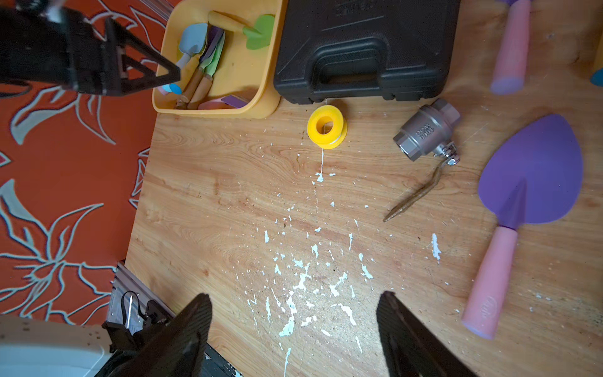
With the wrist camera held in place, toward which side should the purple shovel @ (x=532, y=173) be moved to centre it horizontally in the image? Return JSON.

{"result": "left"}

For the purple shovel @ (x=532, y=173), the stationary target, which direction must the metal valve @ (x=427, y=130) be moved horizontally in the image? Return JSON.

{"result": "right"}

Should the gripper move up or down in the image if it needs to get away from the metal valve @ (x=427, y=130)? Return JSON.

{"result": "down"}

